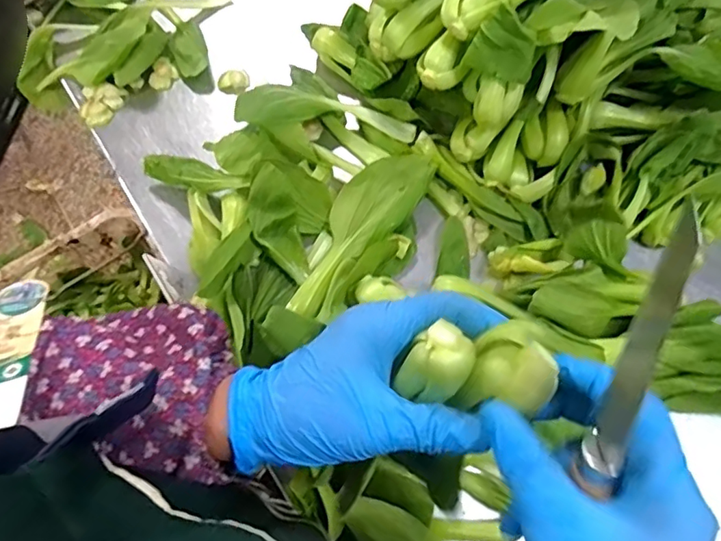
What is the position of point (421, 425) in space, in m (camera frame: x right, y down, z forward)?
(0.027, 0.070, 0.246)

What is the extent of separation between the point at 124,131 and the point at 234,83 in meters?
0.12

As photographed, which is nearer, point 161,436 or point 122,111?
point 161,436

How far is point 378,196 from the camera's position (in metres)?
0.52

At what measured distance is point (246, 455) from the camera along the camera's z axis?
25.5cm

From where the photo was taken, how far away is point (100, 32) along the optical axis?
0.58 metres

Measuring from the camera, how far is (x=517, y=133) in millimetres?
509

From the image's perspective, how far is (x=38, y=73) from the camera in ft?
1.95

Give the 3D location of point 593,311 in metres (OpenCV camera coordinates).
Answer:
(0.198, 0.035, 0.463)

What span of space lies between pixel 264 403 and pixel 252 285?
0.809ft

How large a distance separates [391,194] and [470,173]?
3.13 inches

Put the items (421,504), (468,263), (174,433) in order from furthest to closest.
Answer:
(468,263), (421,504), (174,433)

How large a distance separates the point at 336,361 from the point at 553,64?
1.147ft

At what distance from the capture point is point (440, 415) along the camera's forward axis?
0.815ft

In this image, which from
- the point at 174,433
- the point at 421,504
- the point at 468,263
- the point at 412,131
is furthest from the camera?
the point at 412,131

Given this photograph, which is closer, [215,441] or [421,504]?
[215,441]

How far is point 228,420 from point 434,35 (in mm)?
400

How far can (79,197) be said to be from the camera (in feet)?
5.21

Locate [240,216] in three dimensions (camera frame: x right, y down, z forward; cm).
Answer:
(-11.1, -5.0, 50.2)

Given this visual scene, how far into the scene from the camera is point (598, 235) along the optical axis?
1.528ft

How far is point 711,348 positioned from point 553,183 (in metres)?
0.19

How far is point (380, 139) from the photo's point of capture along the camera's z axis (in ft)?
1.80
